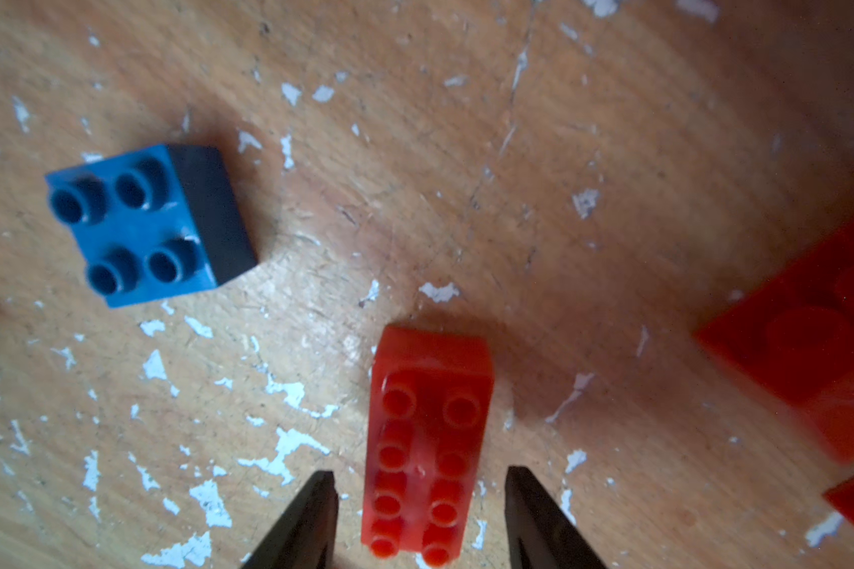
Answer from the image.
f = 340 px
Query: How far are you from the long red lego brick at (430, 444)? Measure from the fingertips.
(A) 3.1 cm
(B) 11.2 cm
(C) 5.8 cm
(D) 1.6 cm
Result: D
